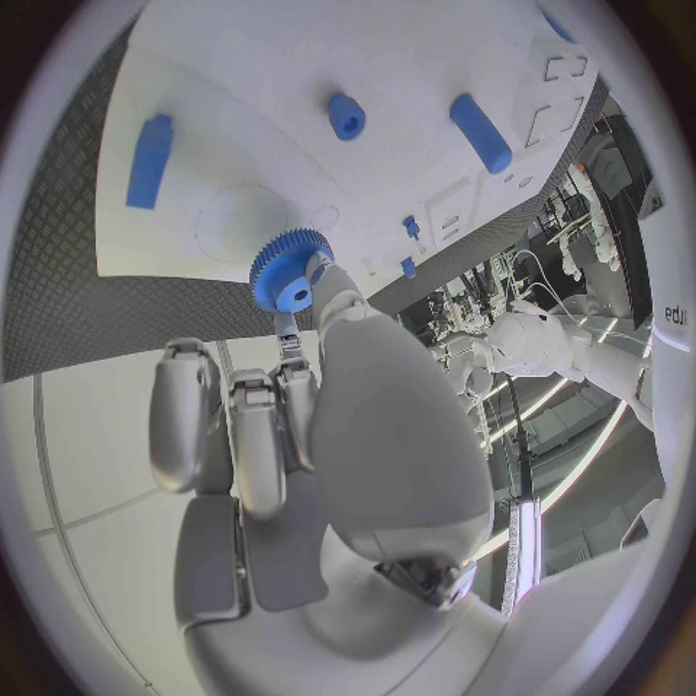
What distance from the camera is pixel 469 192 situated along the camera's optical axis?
0.16 meters

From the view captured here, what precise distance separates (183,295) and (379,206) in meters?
0.19

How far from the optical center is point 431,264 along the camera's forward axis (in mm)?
375

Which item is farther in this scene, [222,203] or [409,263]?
[409,263]

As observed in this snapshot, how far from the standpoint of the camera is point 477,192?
0.552ft

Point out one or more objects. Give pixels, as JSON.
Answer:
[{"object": "gear", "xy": [287, 271]}, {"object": "board", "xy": [364, 60]}]

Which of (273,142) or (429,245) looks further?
(429,245)

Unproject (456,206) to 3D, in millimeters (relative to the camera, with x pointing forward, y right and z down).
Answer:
(181, 133, -132)

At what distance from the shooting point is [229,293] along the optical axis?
0.590 feet

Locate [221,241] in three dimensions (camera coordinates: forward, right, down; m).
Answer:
(0.114, -0.084, -0.060)

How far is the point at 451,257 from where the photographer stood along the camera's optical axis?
0.38 metres

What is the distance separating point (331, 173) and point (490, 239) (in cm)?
45.7

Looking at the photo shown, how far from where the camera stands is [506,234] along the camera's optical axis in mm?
356

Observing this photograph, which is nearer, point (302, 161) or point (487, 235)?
point (302, 161)

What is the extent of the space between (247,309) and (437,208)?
0.24m

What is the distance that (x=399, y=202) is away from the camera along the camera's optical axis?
0.518 feet

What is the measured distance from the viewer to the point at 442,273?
485 millimetres

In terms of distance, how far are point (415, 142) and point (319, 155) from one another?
0.218 ft
